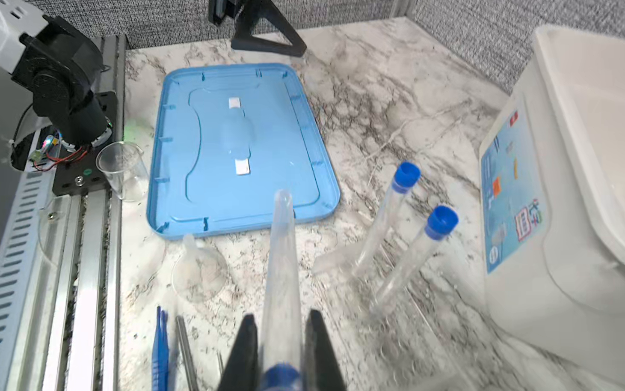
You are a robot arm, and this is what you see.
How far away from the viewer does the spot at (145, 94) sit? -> 18.3 in
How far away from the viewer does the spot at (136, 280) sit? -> 11.6 in
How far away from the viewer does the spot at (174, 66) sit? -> 20.4 in
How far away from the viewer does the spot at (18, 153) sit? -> 13.9 in
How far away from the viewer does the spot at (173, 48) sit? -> 21.8 in
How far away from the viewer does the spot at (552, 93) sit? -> 11.4 in
